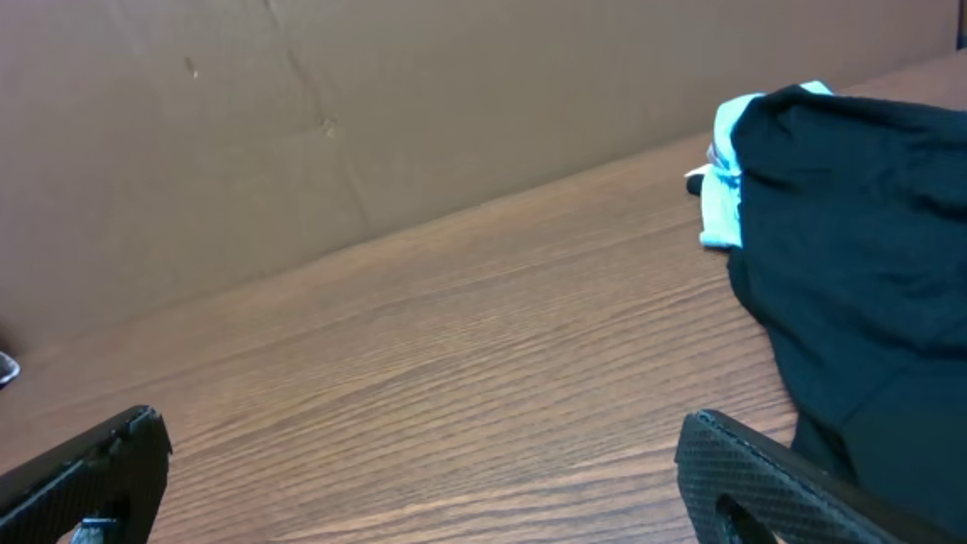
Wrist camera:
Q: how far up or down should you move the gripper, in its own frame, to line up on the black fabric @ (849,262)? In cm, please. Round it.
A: down: 7cm
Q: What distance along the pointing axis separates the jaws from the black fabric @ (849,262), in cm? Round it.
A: 21cm
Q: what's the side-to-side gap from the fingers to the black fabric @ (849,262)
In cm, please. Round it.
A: right: 24cm
